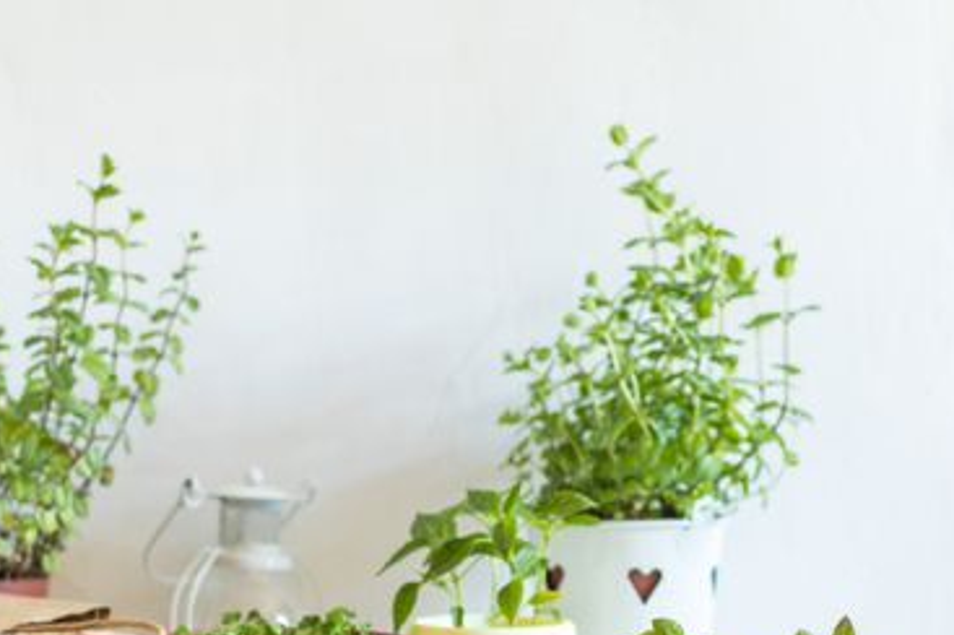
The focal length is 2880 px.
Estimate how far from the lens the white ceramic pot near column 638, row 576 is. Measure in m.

Close to 1.96 m.

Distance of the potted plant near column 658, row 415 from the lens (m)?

Close to 1.97 m.

